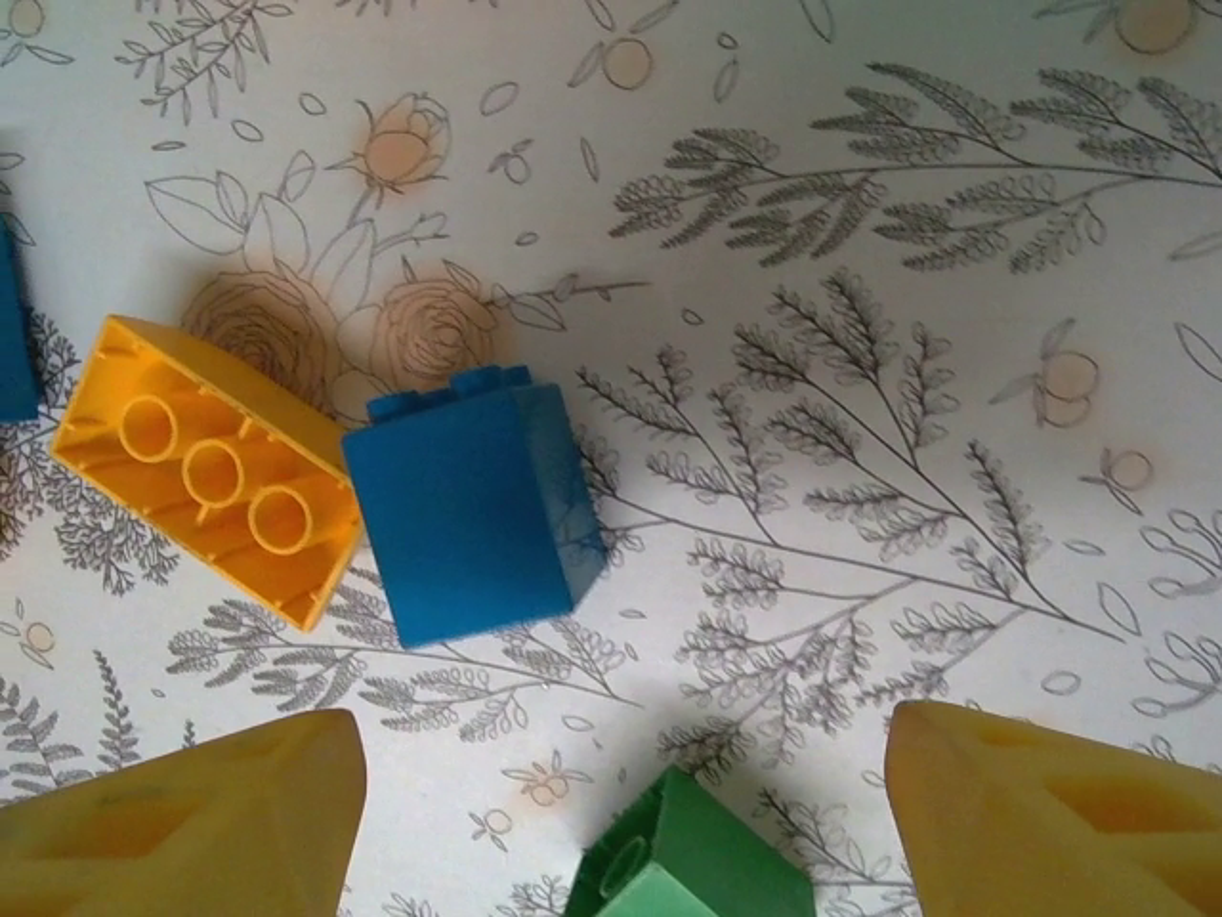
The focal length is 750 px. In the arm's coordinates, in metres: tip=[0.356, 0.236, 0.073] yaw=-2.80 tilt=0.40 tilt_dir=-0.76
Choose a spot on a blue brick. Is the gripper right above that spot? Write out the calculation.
Blue brick: pixel (478, 507)
Where the gripper would land: (677, 610)
Gap right in the picture: about -0.029 m
Gap up in the picture: about 0.025 m
Picture right, in the arm's axes = (cos(yaw), sin(yaw)) = (cos(-2.80), sin(-2.80)) = (-0.942, -0.335)
Picture up, in the arm's axes = (-sin(yaw), cos(yaw)) = (0.335, -0.942)
Move = gap right * picture right + gap up * picture up = -0.029 * (-0.942, -0.335) + 0.025 * (0.335, -0.942) = (0.036, -0.014) m
New position = tip + move = (0.356, 0.236) + (0.036, -0.014) = (0.392, 0.222) m
Length of the move = sqrt(0.036^2 + (-0.014)^2) = 0.039 m
Lined up (within 0.02 m)? 0.039 >= 0.02, so no
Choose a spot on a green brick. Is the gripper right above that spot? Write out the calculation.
Green brick: pixel (688, 864)
Where the gripper would land: (677, 610)
Gap right in the picture: about 0.004 m
Gap up in the picture: about -0.039 m
Picture right, in the arm's axes = (cos(yaw), sin(yaw)) = (cos(-2.80), sin(-2.80)) = (-0.942, -0.335)
Picture up, in the arm's axes = (-sin(yaw), cos(yaw)) = (0.335, -0.942)
Move = gap right * picture right + gap up * picture up = 0.004 * (-0.942, -0.335) + (-0.039) * (0.335, -0.942) = (-0.017, 0.035) m
New position = tip + move = (0.356, 0.236) + (-0.017, 0.035) = (0.339, 0.271) m
Length of the move = sqrt((-0.017)^2 + 0.035^2) = 0.039 m
Lined up (within 0.02 m)? 0.039 >= 0.02, so no
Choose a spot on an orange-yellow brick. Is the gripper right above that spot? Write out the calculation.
Orange-yellow brick: pixel (201, 488)
Where the gripper would land: (677, 610)
Gap right in the picture: about -0.089 m
Gap up in the picture: about 0.027 m
Picture right, in the arm's axes = (cos(yaw), sin(yaw)) = (cos(-2.80), sin(-2.80)) = (-0.942, -0.335)
Picture up, in the arm's axes = (-sin(yaw), cos(yaw)) = (0.335, -0.942)
Move = gap right * picture right + gap up * picture up = -0.089 * (-0.942, -0.335) + 0.027 * (0.335, -0.942) = (0.093, 0.004) m
New position = tip + move = (0.356, 0.236) + (0.093, 0.004) = (0.449, 0.240) m
Length of the move = sqrt(0.093^2 + 0.004^2) = 0.093 m
Lined up (within 0.02 m)? 0.093 >= 0.02, so no
